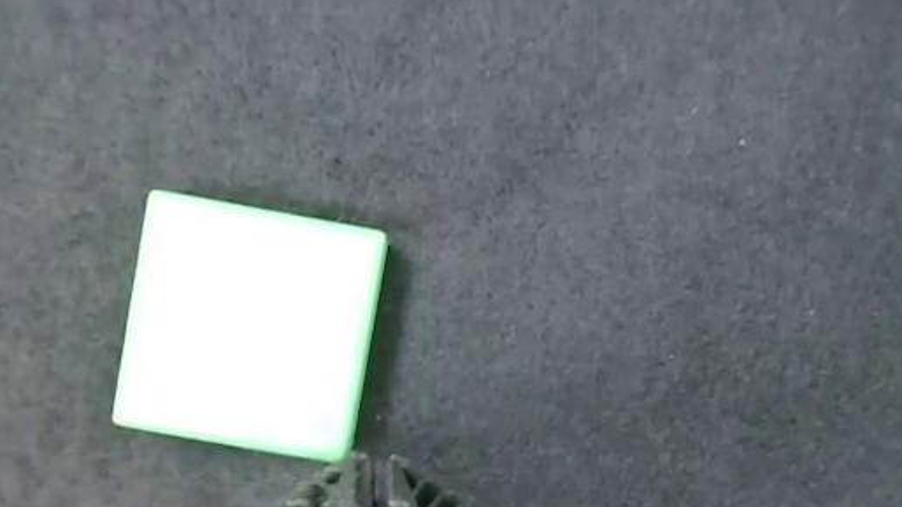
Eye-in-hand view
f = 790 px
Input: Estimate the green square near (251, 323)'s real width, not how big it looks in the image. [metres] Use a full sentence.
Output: The width of the green square near (251, 323) is 0.036 meters.
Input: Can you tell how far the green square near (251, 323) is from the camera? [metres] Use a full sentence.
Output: The green square near (251, 323) is at a depth of 0.120 meters.
